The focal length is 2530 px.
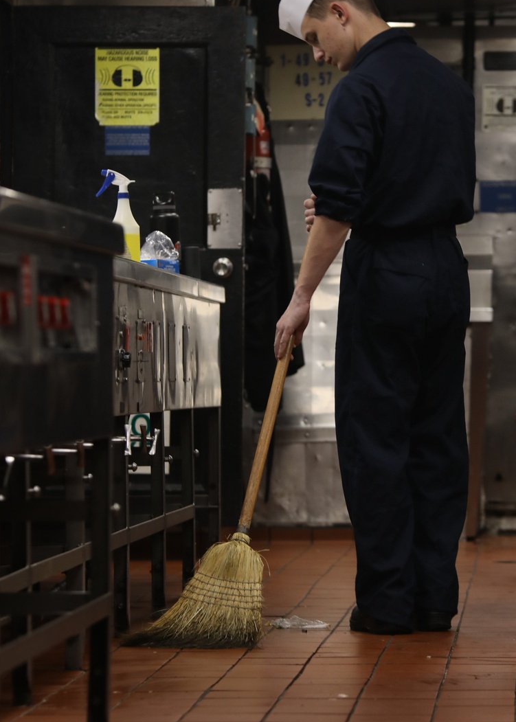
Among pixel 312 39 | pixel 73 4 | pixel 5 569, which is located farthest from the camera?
pixel 73 4

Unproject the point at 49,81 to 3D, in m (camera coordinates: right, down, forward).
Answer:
(-0.84, -1.13, 10.27)

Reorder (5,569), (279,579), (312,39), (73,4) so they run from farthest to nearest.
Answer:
(73,4) → (279,579) → (312,39) → (5,569)

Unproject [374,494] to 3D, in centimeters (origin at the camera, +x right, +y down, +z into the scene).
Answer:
(30, 35, 665)

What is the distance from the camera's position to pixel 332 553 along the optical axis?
10331 millimetres

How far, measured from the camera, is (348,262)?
22.5ft

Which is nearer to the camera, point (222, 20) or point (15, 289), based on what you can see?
point (15, 289)

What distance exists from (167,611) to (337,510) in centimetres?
468

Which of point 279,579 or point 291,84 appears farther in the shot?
point 291,84

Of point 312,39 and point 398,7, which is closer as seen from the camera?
point 312,39

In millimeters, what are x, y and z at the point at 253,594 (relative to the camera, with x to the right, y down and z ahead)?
(-10, 594, 6442)

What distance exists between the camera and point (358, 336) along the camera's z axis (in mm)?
6703

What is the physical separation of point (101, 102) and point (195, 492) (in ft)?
5.95

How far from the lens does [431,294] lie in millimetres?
6644

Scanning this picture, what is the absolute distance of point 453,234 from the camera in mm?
6906

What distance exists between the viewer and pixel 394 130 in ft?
21.8

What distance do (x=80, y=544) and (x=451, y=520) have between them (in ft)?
4.21

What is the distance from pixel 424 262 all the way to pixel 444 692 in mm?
1633

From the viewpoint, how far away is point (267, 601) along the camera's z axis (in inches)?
309

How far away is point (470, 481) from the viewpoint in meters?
11.0

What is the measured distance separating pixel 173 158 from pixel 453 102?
359 cm

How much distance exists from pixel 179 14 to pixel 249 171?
0.99 m

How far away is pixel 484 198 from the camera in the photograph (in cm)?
1196
